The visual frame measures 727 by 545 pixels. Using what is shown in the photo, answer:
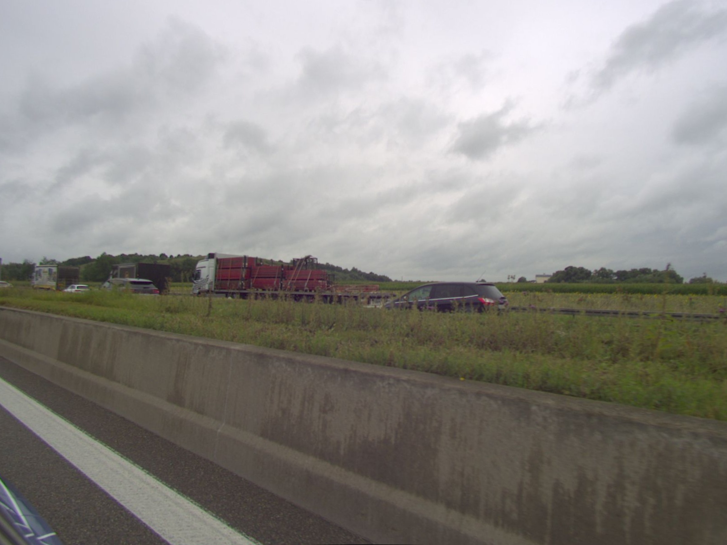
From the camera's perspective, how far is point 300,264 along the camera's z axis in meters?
25.9

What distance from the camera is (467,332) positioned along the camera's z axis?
4.89 meters

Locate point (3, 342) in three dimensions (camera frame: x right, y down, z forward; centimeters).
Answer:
(-703, 133, 896)

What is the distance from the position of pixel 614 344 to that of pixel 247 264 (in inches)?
1020

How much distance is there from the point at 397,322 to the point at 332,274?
1809 centimetres

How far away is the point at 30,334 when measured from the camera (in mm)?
7753

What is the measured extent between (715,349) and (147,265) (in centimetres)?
2934

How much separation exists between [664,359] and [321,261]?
22995 mm

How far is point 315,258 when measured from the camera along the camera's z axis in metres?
25.3

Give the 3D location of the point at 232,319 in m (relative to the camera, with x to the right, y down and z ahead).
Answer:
(-1.94, 0.68, 6.73)

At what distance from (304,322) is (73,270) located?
64896 millimetres

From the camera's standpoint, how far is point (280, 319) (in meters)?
6.62

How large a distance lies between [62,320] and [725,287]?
94.3 metres

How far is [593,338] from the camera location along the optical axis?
4.08m

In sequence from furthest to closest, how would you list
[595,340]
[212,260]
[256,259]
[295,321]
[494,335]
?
[212,260]
[256,259]
[295,321]
[494,335]
[595,340]

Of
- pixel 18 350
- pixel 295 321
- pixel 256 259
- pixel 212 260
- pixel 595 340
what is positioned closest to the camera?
pixel 595 340

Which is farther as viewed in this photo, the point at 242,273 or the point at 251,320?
the point at 242,273

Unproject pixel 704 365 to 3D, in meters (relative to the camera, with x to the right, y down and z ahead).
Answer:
(2.28, 0.61, 3.00)

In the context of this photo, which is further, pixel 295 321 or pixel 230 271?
pixel 230 271

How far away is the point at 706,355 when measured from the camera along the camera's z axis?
3238mm

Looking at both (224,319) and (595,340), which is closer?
(595,340)

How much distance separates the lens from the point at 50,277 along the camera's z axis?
200 ft

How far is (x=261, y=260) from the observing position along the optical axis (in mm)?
28485
